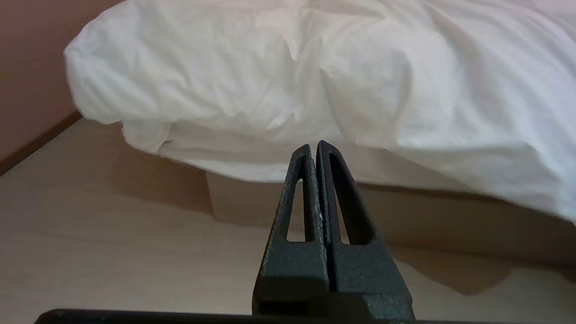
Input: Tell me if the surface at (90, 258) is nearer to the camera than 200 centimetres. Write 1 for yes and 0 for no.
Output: 1
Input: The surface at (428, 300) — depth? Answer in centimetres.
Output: 75 centimetres
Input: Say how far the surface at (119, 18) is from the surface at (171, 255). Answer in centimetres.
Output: 62 centimetres
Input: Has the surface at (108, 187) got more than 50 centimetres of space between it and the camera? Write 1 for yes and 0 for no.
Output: 1
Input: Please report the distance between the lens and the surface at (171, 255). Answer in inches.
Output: 33 inches
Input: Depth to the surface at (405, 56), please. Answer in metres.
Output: 0.48 metres
